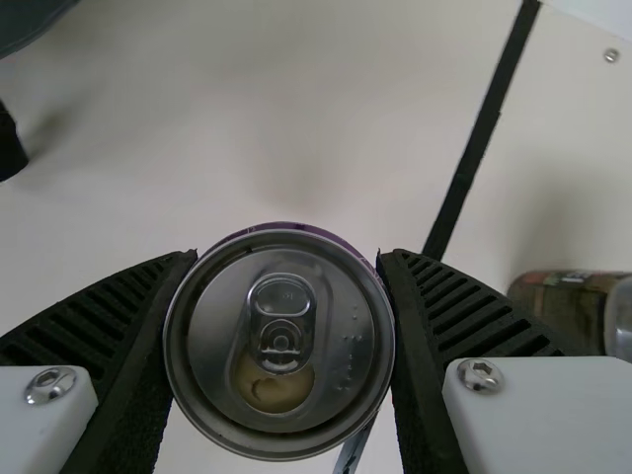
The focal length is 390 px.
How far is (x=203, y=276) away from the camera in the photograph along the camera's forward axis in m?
0.094

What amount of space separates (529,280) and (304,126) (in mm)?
233

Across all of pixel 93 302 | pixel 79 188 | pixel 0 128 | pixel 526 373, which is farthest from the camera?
pixel 79 188

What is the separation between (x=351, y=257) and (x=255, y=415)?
0.044 meters

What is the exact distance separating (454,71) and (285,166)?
0.179m

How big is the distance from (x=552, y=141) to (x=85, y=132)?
422mm

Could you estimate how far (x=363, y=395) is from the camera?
93 mm

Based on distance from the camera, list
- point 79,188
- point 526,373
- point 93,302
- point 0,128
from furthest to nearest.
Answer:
point 79,188, point 0,128, point 93,302, point 526,373

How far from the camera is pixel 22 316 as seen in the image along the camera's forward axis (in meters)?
0.328

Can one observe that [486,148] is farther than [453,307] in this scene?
Yes

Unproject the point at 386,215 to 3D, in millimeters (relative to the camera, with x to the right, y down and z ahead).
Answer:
(62, -18, 346)

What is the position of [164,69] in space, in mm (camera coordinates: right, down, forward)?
(-136, -149, 343)

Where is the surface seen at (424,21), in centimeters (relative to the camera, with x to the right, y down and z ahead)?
(9.9, -19.9, 35.6)

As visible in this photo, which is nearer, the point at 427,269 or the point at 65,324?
the point at 65,324

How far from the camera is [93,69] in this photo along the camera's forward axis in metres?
0.341

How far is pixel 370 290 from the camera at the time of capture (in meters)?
0.094

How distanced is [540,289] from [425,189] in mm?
124

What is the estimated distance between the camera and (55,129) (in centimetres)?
33.7

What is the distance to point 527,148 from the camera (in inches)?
13.96

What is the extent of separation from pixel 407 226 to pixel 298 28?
0.205 meters

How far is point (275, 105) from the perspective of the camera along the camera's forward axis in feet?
1.135

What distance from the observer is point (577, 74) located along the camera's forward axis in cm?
36.0

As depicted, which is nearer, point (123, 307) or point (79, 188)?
point (123, 307)
